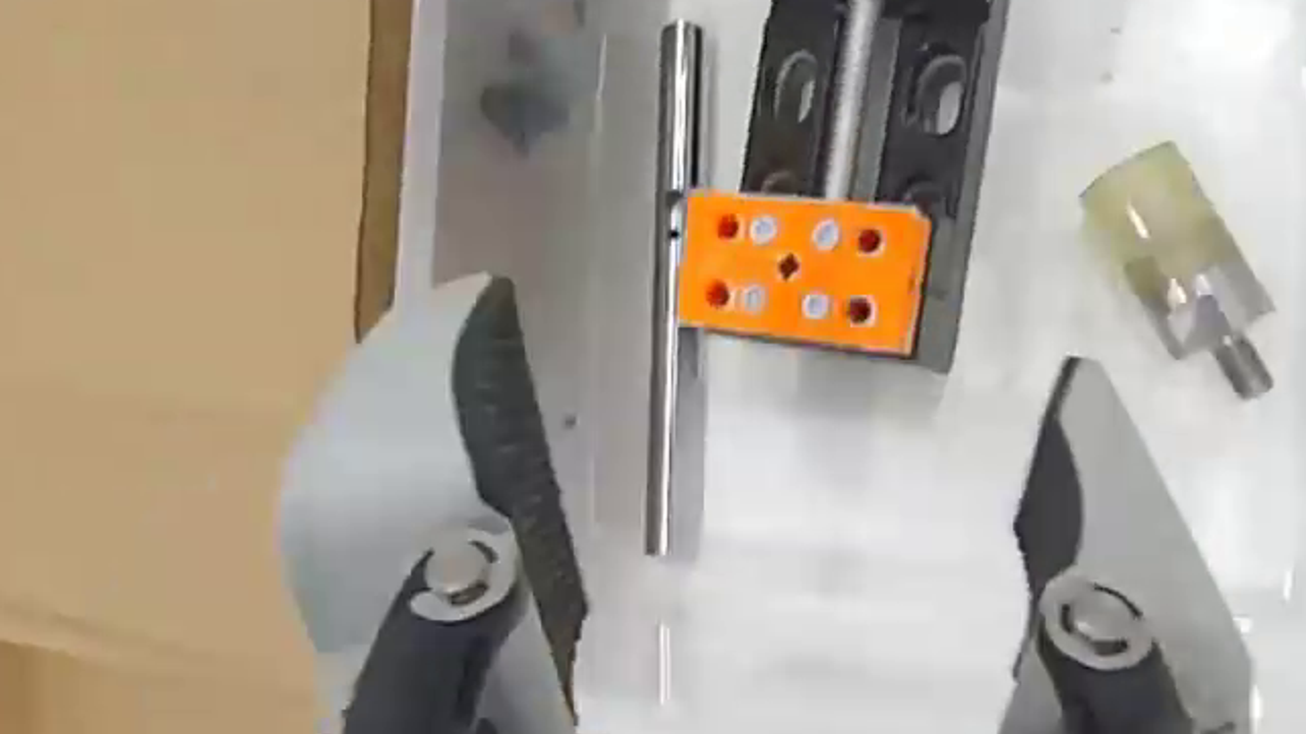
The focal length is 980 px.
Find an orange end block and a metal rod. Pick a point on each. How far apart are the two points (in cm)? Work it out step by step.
Orange end block: pixel (769, 267), depth ≈ 22.3 cm
Metal rod: pixel (680, 49), depth ≈ 27.6 cm
Gap in the image plane ≈ 7.2 cm
Depth gap = 27.6 - 22.3 = 5.3 cm
Distance = √(gap in the image plane² + depth gap²) = √(7.2² + 5.3²) = 8.9 cm
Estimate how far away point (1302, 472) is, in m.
0.227
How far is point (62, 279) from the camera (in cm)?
31.6
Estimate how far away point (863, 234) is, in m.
0.219
